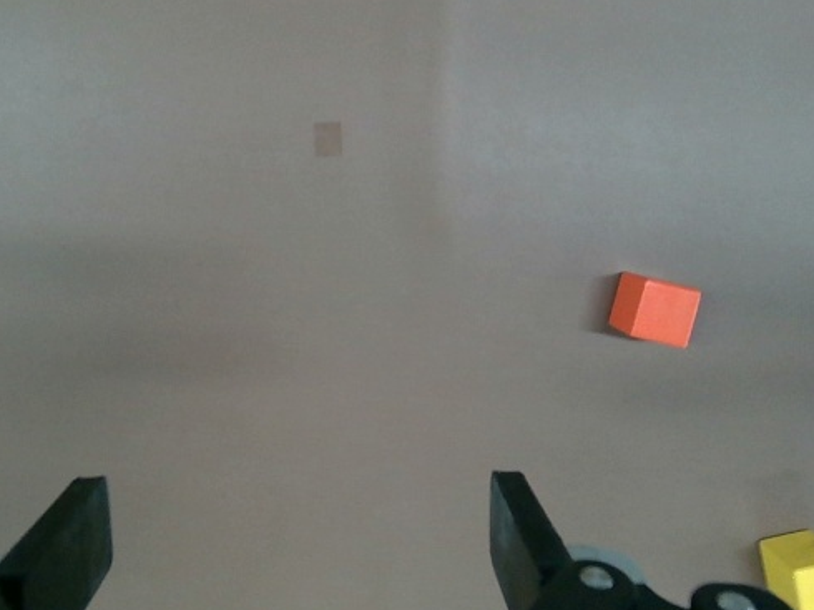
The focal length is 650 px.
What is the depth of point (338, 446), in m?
0.583
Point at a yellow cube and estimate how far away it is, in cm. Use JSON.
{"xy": [809, 574], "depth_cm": 54.5}
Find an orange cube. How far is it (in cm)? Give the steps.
Pixel: (655, 309)
Edge pixels: (647, 339), (661, 281)
Apparent size = sqrt((661 - 647)^2 + (339 - 281)^2) = 60 px
Real size ≈ 4.9 cm
Distance = focal length * real size / apparent size = 650 * 4.9 / 60 = 53.1 cm
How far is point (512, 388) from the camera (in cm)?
57.9
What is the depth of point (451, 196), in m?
0.563
